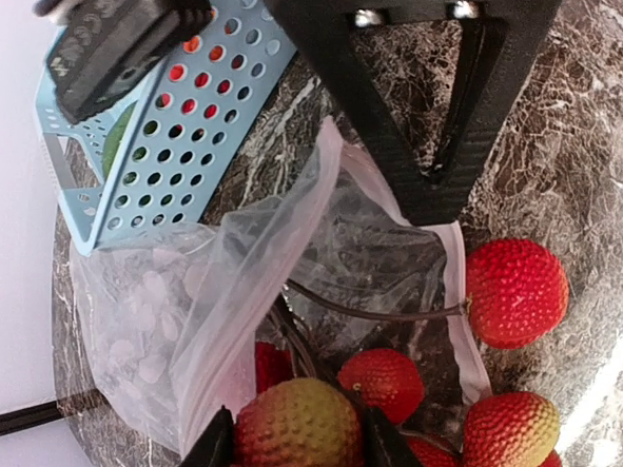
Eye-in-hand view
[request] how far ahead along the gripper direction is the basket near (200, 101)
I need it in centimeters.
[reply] 11.6 cm.
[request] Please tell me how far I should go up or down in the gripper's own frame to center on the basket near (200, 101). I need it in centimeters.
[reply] 7.8 cm up.
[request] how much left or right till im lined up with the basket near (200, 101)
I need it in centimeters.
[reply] 4.8 cm left.
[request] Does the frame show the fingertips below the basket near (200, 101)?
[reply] Yes.
